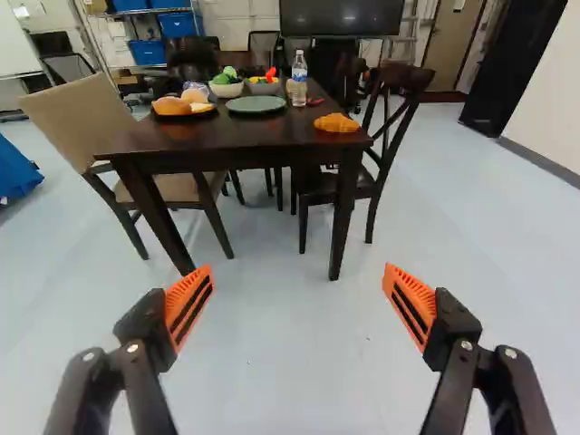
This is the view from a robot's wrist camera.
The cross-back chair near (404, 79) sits 853 mm from the camera.
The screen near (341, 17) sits 2878 mm from the camera.
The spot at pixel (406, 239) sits 1289 mm from the camera.
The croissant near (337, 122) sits 656 mm from the camera.
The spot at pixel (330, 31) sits 2987 mm from the camera.
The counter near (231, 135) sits 660 mm from the camera.
